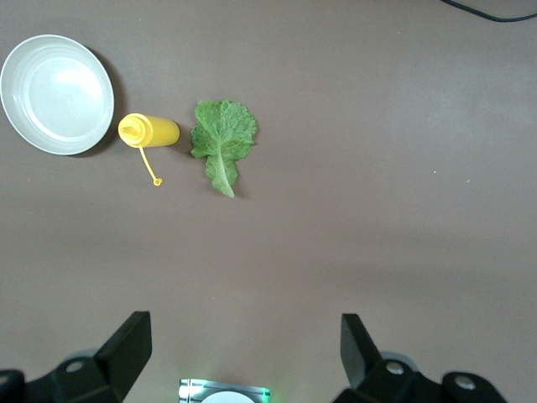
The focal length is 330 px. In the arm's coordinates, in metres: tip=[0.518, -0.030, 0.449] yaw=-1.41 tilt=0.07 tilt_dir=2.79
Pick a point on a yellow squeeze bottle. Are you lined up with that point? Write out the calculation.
Yellow squeeze bottle: pixel (140, 130)
Going straight down, the gripper lands at: (270, 191)
Error right in the picture ≈ -0.174 m
Error up in the picture ≈ 0.108 m
Picture right, in the arm's axes = (cos(yaw), sin(yaw)) = (cos(-1.41), sin(-1.41)) = (0.160, -0.987)
Picture up, in the arm's axes = (-sin(yaw), cos(yaw)) = (0.987, 0.160)
Move = error right · picture right + error up · picture up = -0.174 · (0.160, -0.987) + 0.108 · (0.987, 0.160) = (0.079, 0.189) m
New position = tip + move = (0.518, -0.030) + (0.079, 0.189) = (0.597, 0.159) m
Distance to move = √(0.079² + 0.189²) = 0.205 m
Lined up (within 0.02 m)? 0.205 ≥ 0.02, so no
